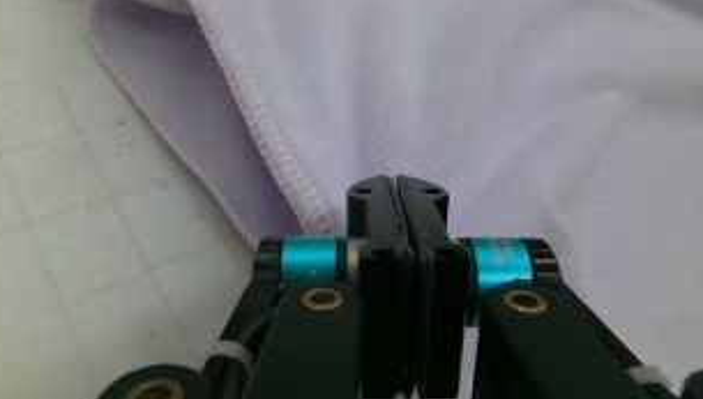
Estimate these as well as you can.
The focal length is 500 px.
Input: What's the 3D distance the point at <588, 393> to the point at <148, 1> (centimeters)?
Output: 17.4
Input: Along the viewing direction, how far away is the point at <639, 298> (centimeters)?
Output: 17.0
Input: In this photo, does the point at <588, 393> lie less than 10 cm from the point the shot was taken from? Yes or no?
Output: yes
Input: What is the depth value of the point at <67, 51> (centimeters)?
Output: 15.3
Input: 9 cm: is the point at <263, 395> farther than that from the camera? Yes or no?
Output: no
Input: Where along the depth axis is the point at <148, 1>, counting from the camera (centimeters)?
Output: 17.0
